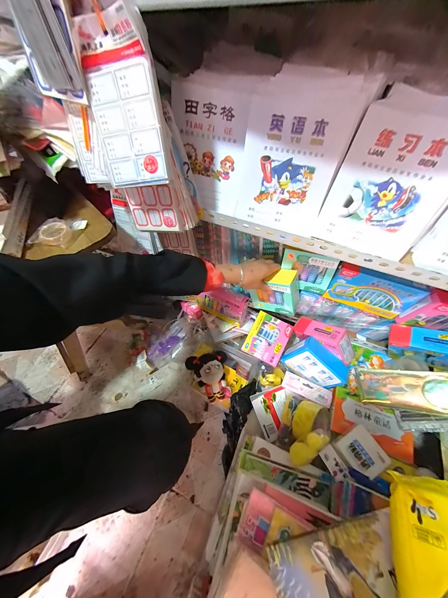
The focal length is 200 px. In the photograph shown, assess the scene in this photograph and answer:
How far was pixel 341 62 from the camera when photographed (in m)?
0.30

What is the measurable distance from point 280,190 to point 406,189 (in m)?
0.19

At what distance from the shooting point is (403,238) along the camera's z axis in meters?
0.33

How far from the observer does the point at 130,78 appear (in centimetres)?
24.1

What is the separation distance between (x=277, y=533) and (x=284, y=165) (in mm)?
599

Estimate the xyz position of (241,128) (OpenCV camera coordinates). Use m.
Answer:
(0.030, -0.288, 0.332)

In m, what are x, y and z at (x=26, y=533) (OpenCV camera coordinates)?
(-0.254, 0.301, 0.252)

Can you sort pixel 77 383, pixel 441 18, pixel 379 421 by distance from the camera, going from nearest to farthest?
pixel 441 18
pixel 379 421
pixel 77 383

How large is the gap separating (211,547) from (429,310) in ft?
2.20

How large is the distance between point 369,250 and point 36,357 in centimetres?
111.4

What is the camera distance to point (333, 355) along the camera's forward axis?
19.93 inches

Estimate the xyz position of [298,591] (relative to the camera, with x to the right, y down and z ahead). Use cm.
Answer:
(9.4, 37.0, 24.8)

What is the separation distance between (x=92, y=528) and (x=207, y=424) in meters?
0.37

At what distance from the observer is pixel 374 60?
0.27 meters

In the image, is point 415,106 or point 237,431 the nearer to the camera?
point 415,106

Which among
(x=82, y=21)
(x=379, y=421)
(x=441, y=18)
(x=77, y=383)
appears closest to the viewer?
(x=82, y=21)

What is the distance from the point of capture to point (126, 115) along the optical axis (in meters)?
0.26

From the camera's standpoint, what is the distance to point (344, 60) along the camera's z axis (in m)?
0.30

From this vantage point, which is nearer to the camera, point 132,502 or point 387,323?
point 132,502

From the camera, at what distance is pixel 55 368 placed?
0.74 m

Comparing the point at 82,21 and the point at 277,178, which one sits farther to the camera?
the point at 277,178

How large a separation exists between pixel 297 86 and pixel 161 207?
10.81 inches

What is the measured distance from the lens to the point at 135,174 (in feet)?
0.96
